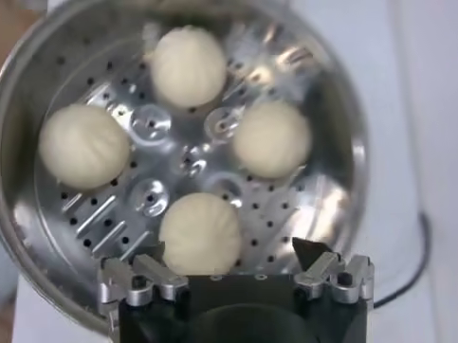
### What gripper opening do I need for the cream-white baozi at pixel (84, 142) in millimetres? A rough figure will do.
Looks like 69 millimetres.

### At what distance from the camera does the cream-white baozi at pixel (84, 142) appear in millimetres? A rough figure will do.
It's roughly 254 millimetres from the lens.

